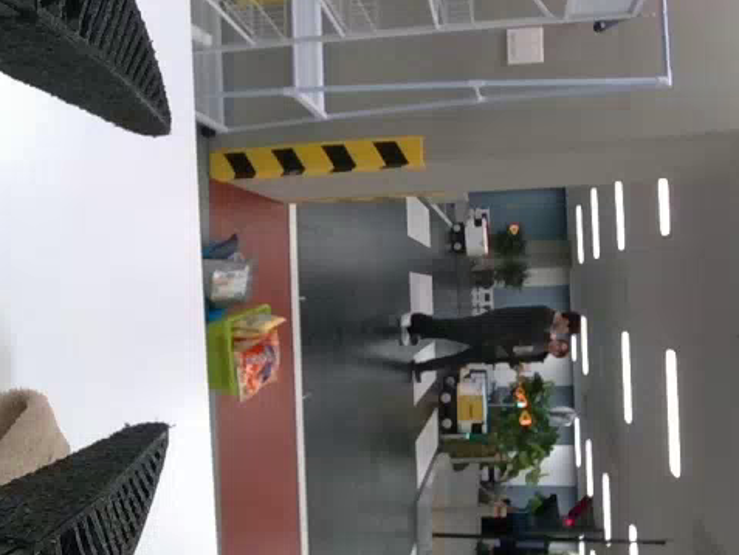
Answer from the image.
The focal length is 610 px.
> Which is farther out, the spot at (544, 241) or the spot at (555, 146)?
spot at (544, 241)
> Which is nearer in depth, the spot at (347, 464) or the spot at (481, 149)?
spot at (481, 149)
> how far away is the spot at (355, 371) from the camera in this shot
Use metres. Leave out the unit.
4.26
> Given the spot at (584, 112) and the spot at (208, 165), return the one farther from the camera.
spot at (208, 165)
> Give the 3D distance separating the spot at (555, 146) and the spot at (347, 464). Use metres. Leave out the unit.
2.69
